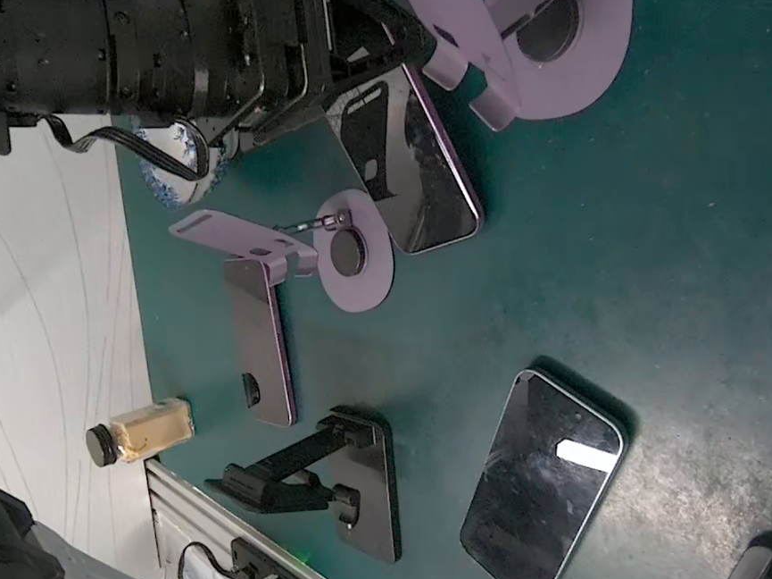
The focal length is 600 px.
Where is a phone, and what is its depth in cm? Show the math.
Location: (555, 455)
Opposite edges: (485, 463), (589, 518)
Apparent span = sqrt((589 - 485)**2 + (518 - 463)**2) = 118 px
Physical span ~ 7.0 cm
Distance = focal length * physical span / apparent span = 600 * 7.0 / 118 = 35.6 cm
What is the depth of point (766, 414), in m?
0.280
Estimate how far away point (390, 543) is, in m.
0.479
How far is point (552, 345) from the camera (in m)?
0.351
